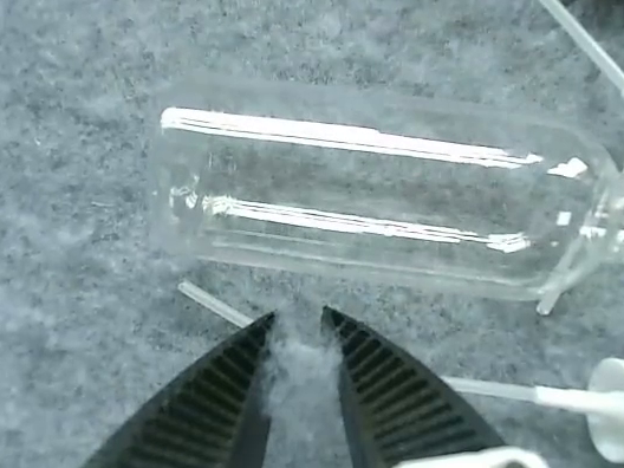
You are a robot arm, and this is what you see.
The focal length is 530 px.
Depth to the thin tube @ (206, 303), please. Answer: Approx. 14.0 centimetres.
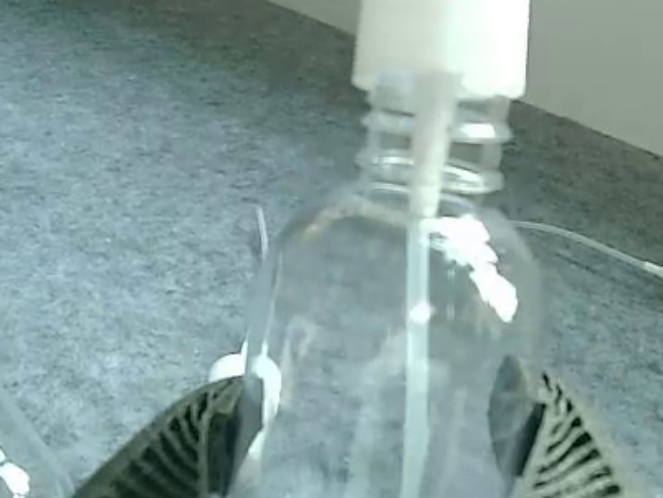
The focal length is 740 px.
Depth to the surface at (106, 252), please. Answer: Approx. 32.8 centimetres.
